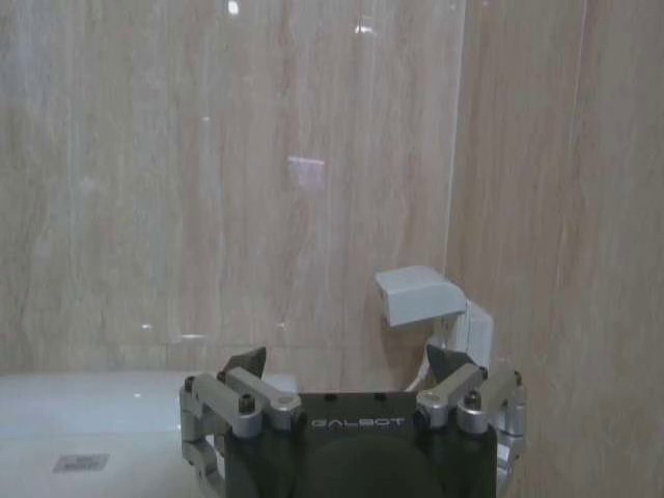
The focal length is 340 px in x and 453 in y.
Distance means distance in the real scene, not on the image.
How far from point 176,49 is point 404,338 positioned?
1.656 feet

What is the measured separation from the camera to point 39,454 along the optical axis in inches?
12.30

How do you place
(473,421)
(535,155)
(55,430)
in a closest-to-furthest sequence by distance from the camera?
(473,421), (55,430), (535,155)

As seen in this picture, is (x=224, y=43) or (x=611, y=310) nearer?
(x=611, y=310)

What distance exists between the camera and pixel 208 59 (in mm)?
511

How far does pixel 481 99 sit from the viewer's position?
1.694 feet

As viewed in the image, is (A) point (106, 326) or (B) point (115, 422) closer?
(B) point (115, 422)

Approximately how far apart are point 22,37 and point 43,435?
432 mm

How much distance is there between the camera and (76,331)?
0.522 meters

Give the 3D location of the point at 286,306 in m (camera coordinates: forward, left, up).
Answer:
(0.563, 0.079, -0.065)

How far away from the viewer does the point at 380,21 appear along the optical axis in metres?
0.546

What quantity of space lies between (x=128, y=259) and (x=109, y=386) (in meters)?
0.151

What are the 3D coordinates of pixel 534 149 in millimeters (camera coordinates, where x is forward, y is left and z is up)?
(407, -245, 95)

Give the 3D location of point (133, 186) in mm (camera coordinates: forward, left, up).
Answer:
(516, 309, 79)

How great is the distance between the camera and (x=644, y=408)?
27.6cm

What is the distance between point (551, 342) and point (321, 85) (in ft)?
1.370

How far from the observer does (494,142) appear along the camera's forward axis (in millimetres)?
484

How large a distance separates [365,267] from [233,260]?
0.716ft

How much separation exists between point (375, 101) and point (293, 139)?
5.66 inches

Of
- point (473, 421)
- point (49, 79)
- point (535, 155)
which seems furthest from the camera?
point (49, 79)

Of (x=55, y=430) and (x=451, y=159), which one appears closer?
(x=55, y=430)

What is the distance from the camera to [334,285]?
1.873 feet

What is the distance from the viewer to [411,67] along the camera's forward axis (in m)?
0.561
